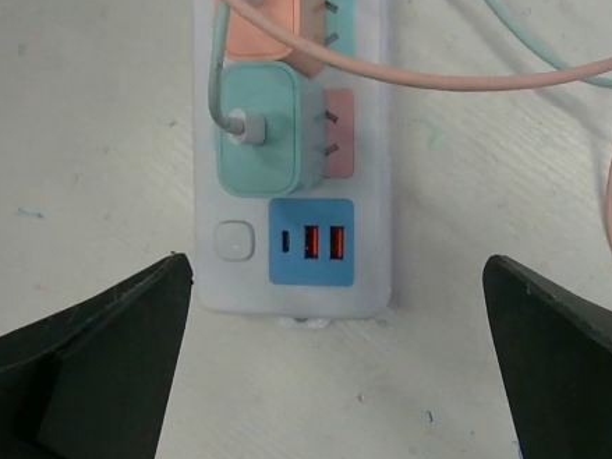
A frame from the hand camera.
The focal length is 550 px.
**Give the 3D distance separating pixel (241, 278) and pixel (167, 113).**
Straight line: 0.088 meters.

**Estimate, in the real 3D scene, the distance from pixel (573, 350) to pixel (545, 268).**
Looks like 0.145 meters.

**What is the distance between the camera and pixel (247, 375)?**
It's 0.262 meters away.

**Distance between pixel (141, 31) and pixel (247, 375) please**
~0.167 meters

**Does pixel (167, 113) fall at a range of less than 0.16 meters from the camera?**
no

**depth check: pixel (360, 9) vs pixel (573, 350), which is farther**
Pixel (360, 9), by depth.

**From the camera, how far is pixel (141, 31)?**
Roughly 0.254 meters from the viewpoint.

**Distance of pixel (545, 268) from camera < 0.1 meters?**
no

